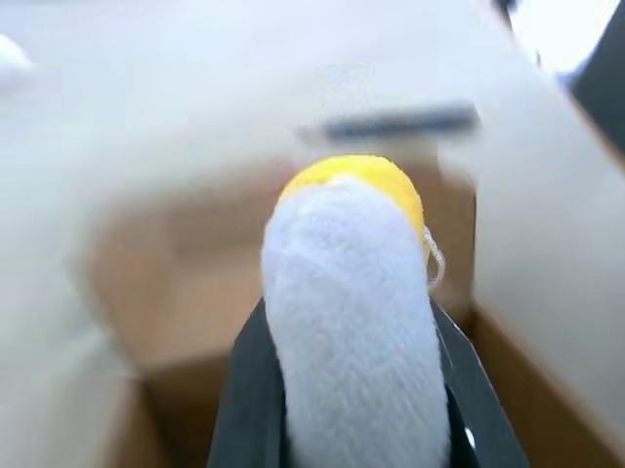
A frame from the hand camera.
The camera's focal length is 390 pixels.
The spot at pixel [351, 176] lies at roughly 6.8 centimetres from the camera.
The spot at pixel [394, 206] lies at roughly 6.5 centimetres from the camera.
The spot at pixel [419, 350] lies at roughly 5.7 centimetres from the camera.
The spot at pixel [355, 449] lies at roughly 5.5 centimetres from the camera.
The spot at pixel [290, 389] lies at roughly 5.8 centimetres from the camera.
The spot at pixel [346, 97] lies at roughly 35.7 centimetres from the camera.
